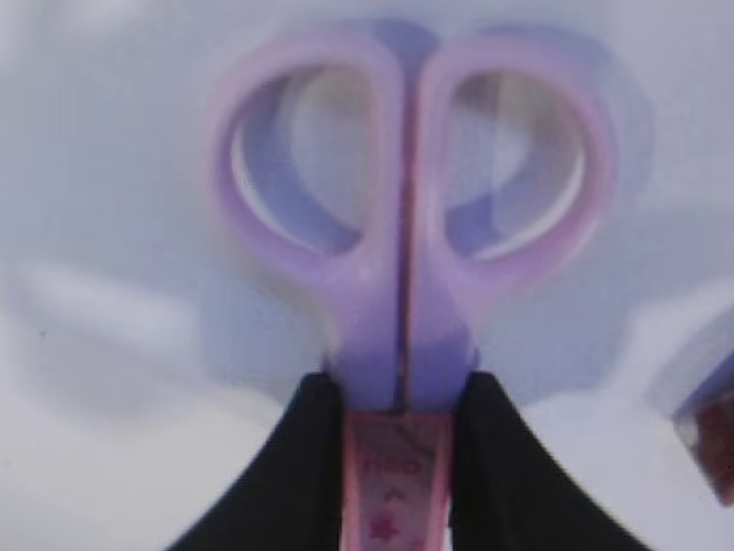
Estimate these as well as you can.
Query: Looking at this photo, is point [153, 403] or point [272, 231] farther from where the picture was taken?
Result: From the camera's viewpoint, the farther of point [153, 403] and point [272, 231] is point [153, 403].
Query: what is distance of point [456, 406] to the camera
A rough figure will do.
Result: Looking through the camera, point [456, 406] is about 11 centimeters away.
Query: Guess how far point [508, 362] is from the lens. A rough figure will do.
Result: Point [508, 362] lies at roughly 12 centimeters from the camera.
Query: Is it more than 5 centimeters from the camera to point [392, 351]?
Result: yes
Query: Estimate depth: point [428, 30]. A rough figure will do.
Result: The camera is separated from point [428, 30] by 9 centimeters.
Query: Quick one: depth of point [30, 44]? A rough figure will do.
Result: The camera is separated from point [30, 44] by 10 centimeters.
